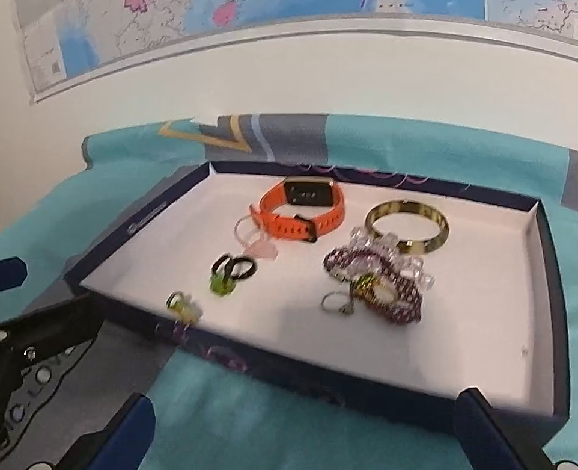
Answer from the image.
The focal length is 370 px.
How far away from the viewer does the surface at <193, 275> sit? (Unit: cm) 25.2
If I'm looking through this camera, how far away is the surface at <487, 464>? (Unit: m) 0.073
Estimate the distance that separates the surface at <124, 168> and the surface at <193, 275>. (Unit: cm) 32.9
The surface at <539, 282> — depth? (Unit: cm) 19.2
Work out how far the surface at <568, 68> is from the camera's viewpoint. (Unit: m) 0.251
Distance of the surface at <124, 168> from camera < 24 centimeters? No
